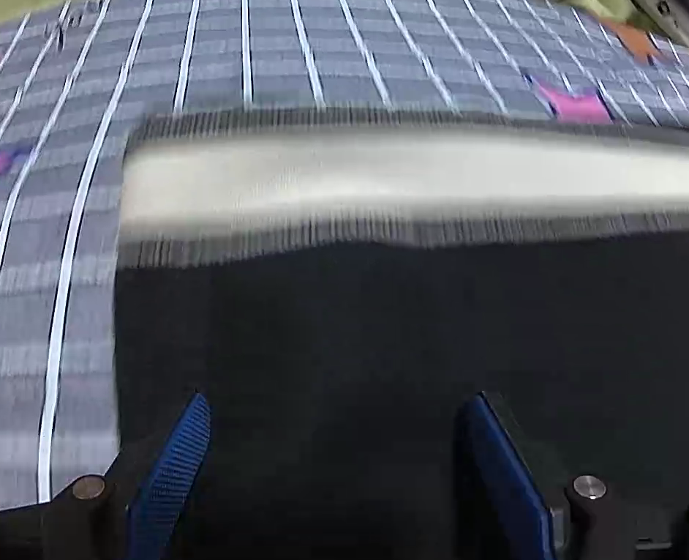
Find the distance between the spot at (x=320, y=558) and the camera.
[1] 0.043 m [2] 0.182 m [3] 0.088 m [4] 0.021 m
[3]
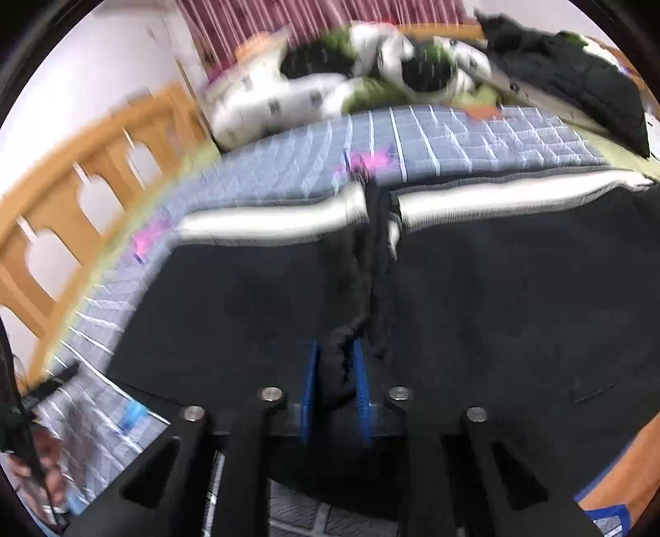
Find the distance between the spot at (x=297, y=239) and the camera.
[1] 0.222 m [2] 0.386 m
[1]
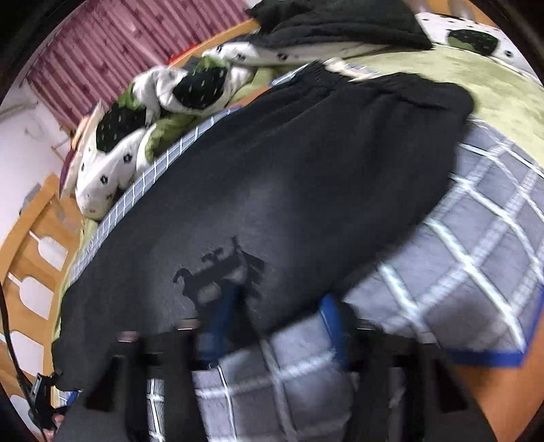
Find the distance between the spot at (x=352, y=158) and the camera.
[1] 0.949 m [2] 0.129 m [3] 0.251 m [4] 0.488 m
[2]
